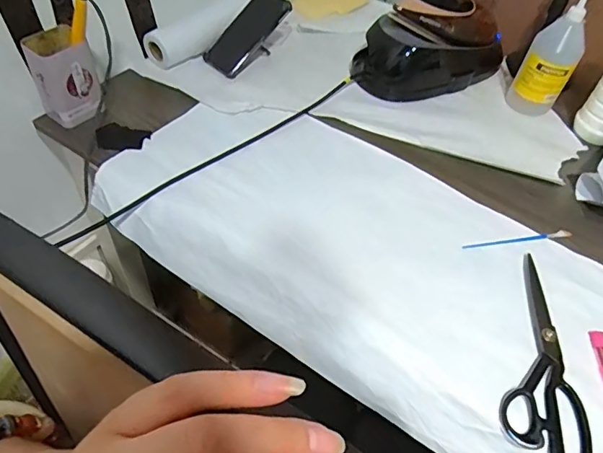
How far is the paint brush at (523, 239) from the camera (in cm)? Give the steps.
Edge pixels: (464, 245), (570, 233)
Real span parallel to the image plane ≈ 14.2 cm
Span in the image = sqrt((570 - 464)^2 + (245 - 233)^2) = 107 px
Focal length ≈ 460 px
Depth = focal length * real span / span in the image = 460 * 14.2 / 107 = 61.0 cm
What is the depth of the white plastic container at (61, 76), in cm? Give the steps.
Edge pixels: (48, 29), (83, 122)
Real span parallel to the image plane ≈ 14.5 cm
Span in the image = sqrt((83 - 48)^2 + (122 - 29)^2) = 99 px
Depth = focal length * real span / span in the image = 460 * 14.5 / 99 = 67.4 cm
